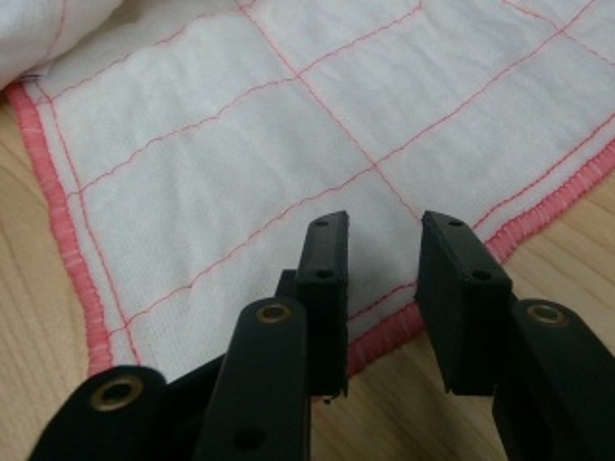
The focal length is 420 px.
(1) In this picture, how far from the camera is the spot at pixel (410, 323)? Roughly is fine.
Solution: 0.11 metres.
(2) Of the spot at pixel (73, 62) and the spot at pixel (87, 177), which lies nearer to the camera?
Solution: Closer: the spot at pixel (87, 177)
(3) i need the depth for the spot at pixel (502, 314)
Roughly is fine.
Solution: Its depth is about 0.07 metres.
(4) Please give distance of the spot at pixel (73, 62) from the spot at pixel (173, 241). Roughly is fine.
Solution: I'd say 0.09 metres.
(5) Between the spot at pixel (350, 339) and the spot at pixel (87, 177), how far is it? Roughly is fine.
Solution: ~0.10 metres
(6) What's the camera's distance to the spot at pixel (350, 339)? Roughly is fine.
Solution: Looks like 0.11 metres.
(7) Where along the depth axis is the spot at pixel (173, 241), counting from the camera? Roughly is fine.
Solution: The spot at pixel (173, 241) sits about 0.13 metres away.
(8) So is the spot at pixel (160, 54) further from the camera than 0.36 metres, would you say?
Solution: No
